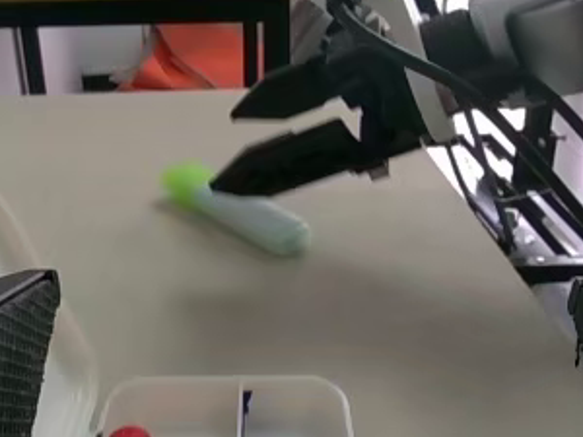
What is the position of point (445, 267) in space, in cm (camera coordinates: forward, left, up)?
(39.8, -7.9, -2.6)

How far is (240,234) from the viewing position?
1.392 feet

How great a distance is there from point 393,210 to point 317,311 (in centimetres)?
13.4

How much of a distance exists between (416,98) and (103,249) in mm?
190

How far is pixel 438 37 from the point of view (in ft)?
1.137

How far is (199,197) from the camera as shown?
0.445m

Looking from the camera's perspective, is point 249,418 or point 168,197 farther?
point 168,197

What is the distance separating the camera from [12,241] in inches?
9.39

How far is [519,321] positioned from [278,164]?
0.135 metres

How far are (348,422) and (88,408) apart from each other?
9.3 cm

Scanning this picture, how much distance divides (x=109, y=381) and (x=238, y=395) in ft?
0.210

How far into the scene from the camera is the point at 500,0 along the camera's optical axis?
1.103 feet

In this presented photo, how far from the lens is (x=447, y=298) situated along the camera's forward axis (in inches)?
14.41

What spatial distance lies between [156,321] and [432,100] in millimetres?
158

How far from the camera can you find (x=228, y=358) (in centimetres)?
31.8

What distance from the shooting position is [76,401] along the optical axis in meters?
0.269

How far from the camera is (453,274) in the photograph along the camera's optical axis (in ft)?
1.274

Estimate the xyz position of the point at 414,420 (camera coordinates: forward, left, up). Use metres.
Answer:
(0.283, -0.046, -0.076)

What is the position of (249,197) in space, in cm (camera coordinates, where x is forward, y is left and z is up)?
(39.8, 2.2, 1.1)
